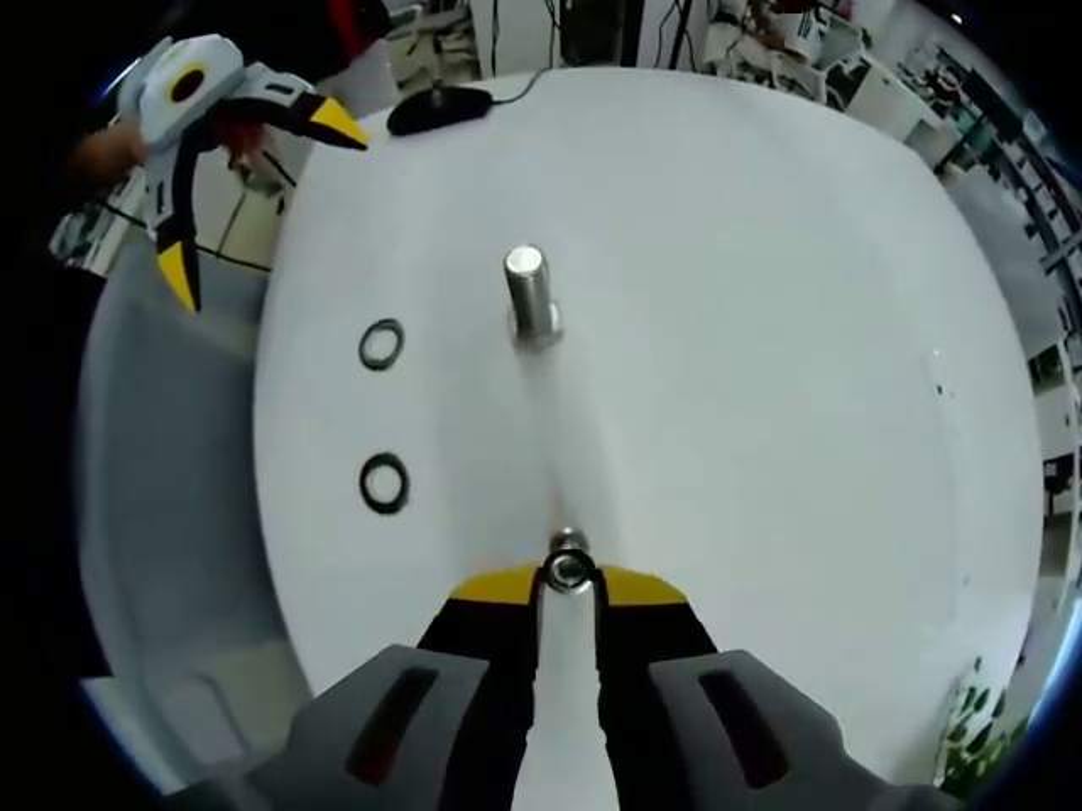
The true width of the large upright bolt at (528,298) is 1.9 cm.
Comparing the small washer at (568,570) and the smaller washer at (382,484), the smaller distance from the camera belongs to the small washer.
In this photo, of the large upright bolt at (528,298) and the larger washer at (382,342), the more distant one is the larger washer.
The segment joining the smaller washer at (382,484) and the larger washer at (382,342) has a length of 8.9 cm.
